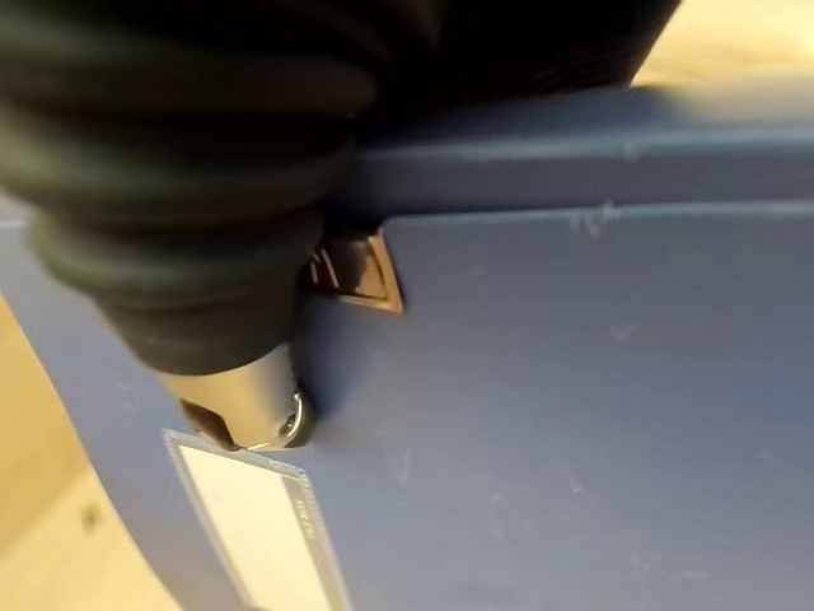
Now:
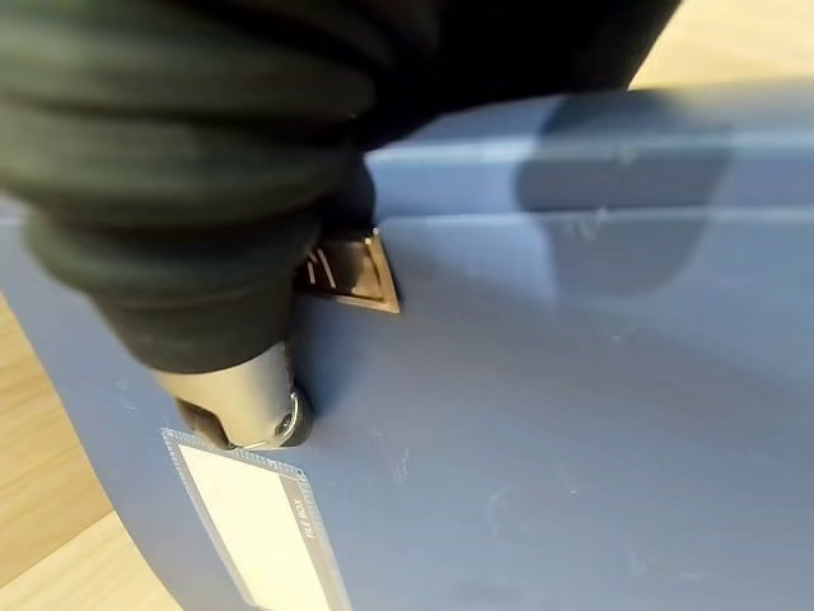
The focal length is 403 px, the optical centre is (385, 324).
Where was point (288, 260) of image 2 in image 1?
on the gripper
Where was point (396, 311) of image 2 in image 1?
moved
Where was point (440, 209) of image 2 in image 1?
moved
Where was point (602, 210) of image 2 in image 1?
moved
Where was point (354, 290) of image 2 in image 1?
moved
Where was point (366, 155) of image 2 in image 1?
moved
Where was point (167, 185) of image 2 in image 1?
moved
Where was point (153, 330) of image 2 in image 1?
on the gripper
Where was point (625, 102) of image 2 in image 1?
on the gripper
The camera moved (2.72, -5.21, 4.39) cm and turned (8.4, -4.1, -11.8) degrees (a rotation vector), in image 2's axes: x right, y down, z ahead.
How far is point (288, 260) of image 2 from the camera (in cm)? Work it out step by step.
Match in image 1: it moves with the camera, so can't triangulate
Estimated depth: about 7.8 cm
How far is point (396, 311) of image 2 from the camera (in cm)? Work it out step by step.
Match in image 1: it moved, so can't triangulate
Estimated depth: about 8.5 cm
